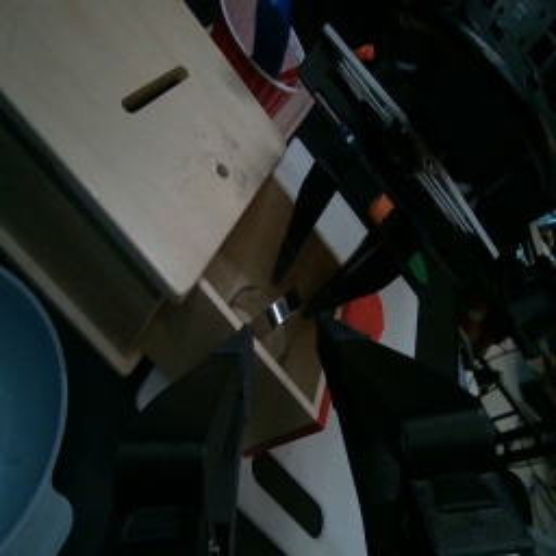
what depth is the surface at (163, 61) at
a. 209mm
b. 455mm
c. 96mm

a

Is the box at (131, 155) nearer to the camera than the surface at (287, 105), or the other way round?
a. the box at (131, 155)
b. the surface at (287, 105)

a

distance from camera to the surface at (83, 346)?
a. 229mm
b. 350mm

a

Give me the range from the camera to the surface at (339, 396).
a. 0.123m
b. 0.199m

a

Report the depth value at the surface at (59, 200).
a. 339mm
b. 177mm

b

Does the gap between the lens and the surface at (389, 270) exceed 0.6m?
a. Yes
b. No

b

